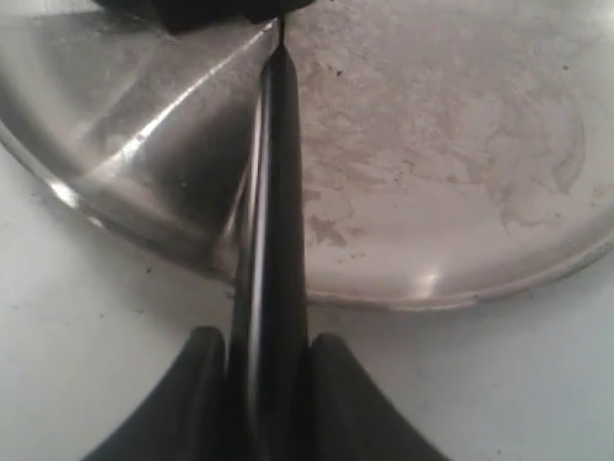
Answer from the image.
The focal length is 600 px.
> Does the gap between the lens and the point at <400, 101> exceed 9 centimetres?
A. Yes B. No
A.
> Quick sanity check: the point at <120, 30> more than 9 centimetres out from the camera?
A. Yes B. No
A.
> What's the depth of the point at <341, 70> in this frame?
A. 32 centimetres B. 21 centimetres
B.
